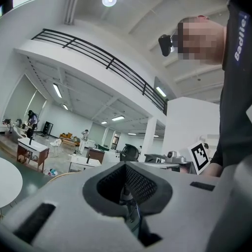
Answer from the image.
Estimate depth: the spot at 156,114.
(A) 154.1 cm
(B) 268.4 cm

B

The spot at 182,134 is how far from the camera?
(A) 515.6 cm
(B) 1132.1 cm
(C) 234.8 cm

C

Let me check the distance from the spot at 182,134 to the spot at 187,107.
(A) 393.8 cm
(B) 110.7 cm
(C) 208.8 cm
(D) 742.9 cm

B

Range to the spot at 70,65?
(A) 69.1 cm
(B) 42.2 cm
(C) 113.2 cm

C

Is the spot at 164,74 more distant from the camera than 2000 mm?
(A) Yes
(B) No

A

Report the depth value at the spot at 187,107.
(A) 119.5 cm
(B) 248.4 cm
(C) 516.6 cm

B

